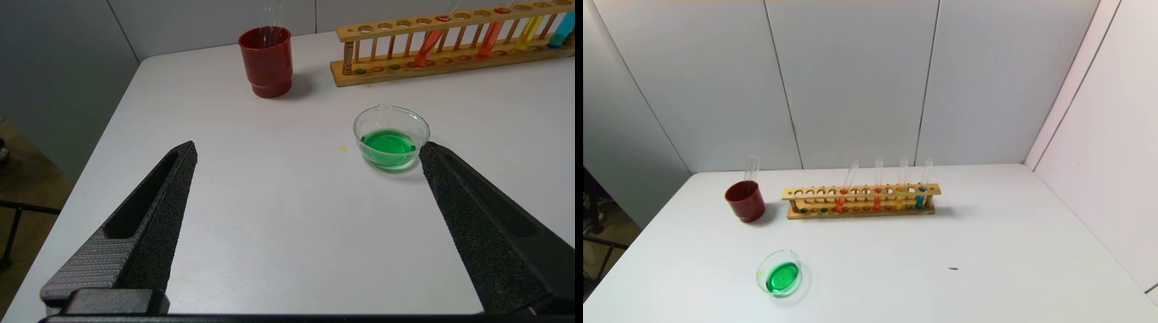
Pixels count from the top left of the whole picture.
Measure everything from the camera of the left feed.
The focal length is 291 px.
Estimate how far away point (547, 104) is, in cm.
40.7
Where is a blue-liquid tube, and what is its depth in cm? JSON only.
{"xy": [561, 34], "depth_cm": 47.0}
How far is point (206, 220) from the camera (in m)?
0.33
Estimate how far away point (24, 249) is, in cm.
121.9
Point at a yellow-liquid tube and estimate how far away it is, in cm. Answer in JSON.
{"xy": [530, 34], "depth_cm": 46.2}
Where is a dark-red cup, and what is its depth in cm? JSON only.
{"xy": [267, 61], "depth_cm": 43.0}
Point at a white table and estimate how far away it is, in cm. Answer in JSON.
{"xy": [279, 215], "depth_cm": 32.7}
